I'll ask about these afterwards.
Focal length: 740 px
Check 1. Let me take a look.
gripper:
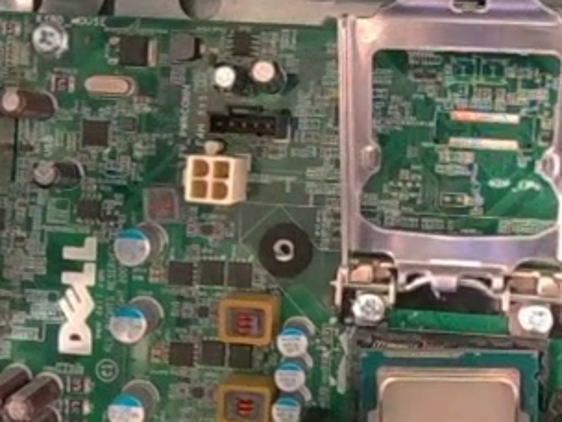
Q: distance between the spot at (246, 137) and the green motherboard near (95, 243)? 4.2 cm
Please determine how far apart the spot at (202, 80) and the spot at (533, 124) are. 7.3 cm
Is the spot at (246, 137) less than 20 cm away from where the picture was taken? yes
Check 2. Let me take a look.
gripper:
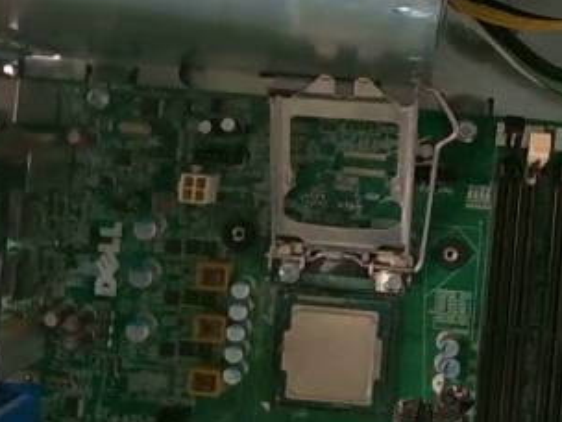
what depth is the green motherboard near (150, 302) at 27.5 cm
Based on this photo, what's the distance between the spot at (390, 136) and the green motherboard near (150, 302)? 10.5 cm
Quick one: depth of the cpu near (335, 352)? 25.7 cm
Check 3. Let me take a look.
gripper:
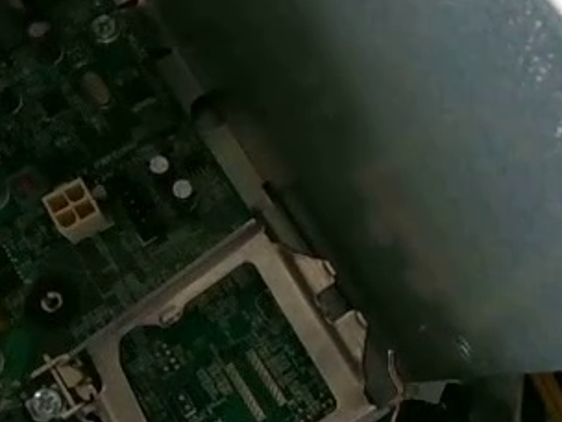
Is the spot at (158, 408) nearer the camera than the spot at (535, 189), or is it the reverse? the spot at (535, 189)
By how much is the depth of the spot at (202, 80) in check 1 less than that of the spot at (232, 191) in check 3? 2.7 cm
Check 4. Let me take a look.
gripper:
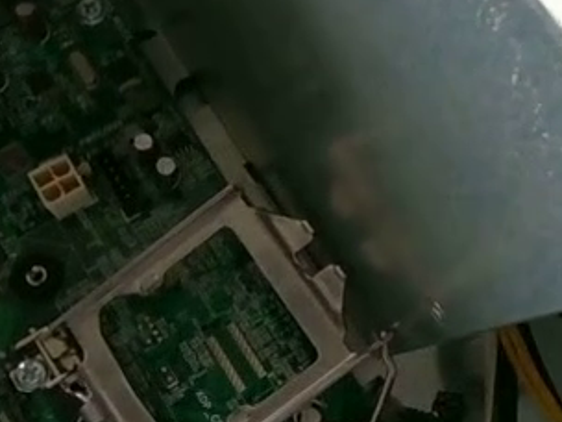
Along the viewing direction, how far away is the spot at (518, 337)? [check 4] 16.8 cm
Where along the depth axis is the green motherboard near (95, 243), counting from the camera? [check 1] 17.2 cm
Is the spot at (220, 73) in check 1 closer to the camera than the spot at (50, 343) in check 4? yes
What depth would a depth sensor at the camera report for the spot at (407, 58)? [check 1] 15.5 cm
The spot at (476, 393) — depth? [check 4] 19.3 cm
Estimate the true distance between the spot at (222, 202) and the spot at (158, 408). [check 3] 5.1 cm
